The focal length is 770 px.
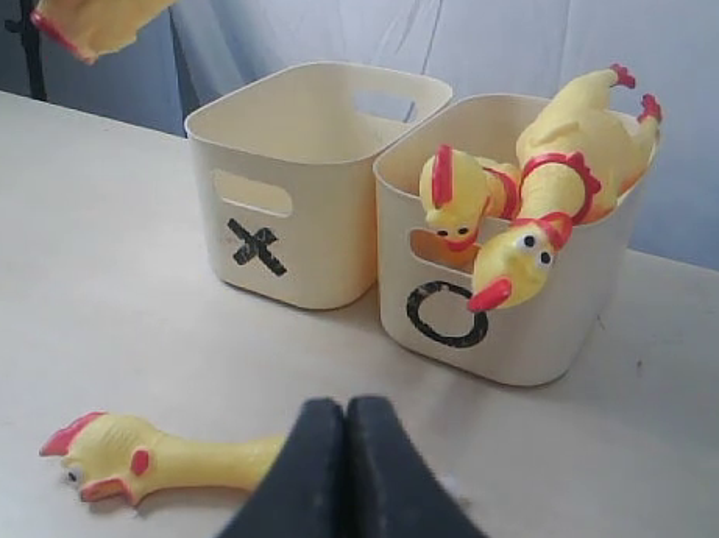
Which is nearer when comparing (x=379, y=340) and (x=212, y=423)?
(x=212, y=423)

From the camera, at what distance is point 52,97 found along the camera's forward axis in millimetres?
1493

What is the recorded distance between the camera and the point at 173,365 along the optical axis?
594mm

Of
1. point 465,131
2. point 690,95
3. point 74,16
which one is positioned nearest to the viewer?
point 74,16

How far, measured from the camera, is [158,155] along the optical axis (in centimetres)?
94.0

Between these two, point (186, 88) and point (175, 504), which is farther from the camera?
point (186, 88)

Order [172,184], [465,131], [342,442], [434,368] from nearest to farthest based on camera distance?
[342,442] < [434,368] < [465,131] < [172,184]

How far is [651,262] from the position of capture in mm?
738

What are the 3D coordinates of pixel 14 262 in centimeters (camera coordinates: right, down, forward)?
(-32.4, -0.6, 72.1)

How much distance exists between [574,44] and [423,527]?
2.735ft

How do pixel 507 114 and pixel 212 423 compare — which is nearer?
pixel 212 423

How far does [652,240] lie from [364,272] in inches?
16.18

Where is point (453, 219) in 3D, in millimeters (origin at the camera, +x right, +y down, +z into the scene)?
(50, -27, 413)

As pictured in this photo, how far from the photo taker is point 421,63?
95.9 cm

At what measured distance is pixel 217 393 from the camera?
567 mm

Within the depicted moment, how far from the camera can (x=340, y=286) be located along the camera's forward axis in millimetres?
642

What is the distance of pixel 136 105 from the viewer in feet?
4.473

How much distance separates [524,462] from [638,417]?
3.89 inches

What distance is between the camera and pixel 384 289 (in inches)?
23.60

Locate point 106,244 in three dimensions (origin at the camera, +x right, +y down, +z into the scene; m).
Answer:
(-0.249, -0.025, 0.754)

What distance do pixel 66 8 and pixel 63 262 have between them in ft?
1.190

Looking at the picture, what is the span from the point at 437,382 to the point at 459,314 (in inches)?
2.32

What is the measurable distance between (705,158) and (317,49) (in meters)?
0.517
